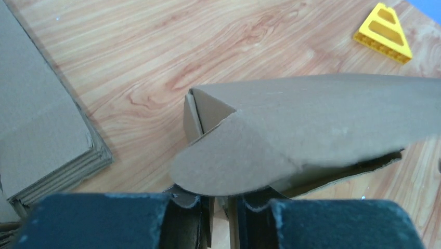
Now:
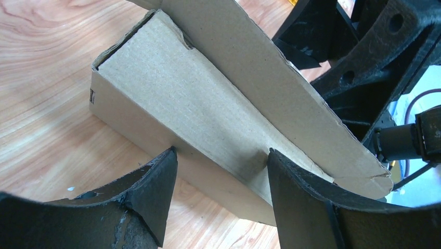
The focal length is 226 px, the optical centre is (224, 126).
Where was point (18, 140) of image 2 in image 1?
hidden
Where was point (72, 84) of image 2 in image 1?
[175, 153]
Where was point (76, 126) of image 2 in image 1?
hidden
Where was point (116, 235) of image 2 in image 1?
on the gripper
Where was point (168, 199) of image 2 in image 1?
on the gripper
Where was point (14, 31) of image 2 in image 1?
[136, 115]
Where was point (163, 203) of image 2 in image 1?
on the gripper
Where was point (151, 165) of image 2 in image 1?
on the gripper
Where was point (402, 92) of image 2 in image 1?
moved
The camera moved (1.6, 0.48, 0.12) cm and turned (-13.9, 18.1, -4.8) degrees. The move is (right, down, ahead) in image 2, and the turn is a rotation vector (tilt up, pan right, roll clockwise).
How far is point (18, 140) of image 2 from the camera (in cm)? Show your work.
Same point in image 1: hidden, so can't triangulate
Depth ≈ 15.6 cm
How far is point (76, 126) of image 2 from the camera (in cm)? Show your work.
Same point in image 1: hidden, so can't triangulate
Depth ≈ 17.6 cm
